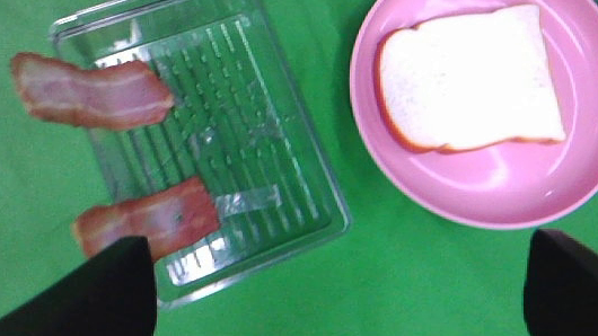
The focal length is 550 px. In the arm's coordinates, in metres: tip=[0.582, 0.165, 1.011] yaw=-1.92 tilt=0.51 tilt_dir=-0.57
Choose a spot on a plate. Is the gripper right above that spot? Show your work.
Plate: at (504, 185)
Where the gripper would land: (281, 221)
Error right in the picture: about 0.166 m
Error up in the picture: about 0.029 m
Picture right, in the arm's axes = (cos(yaw), sin(yaw)) = (cos(-1.92), sin(-1.92)) = (-0.342, -0.940)
Picture up, in the arm's axes = (-sin(yaw), cos(yaw)) = (0.940, -0.342)
Move = error right * picture right + error up * picture up = 0.166 * (-0.342, -0.940) + 0.029 * (0.940, -0.342) = (-0.030, -0.166) m
Goal = tip + move = (0.582, 0.165) + (-0.030, -0.166) = (0.552, -0.001) m
Length of the move = sqrt((-0.030)^2 + (-0.166)^2) = 0.169 m
Lined up (within 0.02 m)? 0.169 >= 0.02, so no
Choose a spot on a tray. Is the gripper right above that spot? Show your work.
Tray: at (236, 131)
Where the gripper would land: (281, 221)
Error right in the picture: about -0.034 m
Error up in the picture: about 0.064 m
Picture right, in the arm's axes = (cos(yaw), sin(yaw)) = (cos(-1.92), sin(-1.92)) = (-0.342, -0.940)
Picture up, in the arm's axes = (-sin(yaw), cos(yaw)) = (0.940, -0.342)
Move = error right * picture right + error up * picture up = -0.034 * (-0.342, -0.940) + 0.064 * (0.940, -0.342) = (0.072, 0.010) m
Goal = tip + move = (0.582, 0.165) + (0.072, 0.010) = (0.654, 0.175) m
Length of the move = sqrt(0.072^2 + 0.010^2) = 0.073 m
Lined up (within 0.02 m)? 0.073 >= 0.02, so no
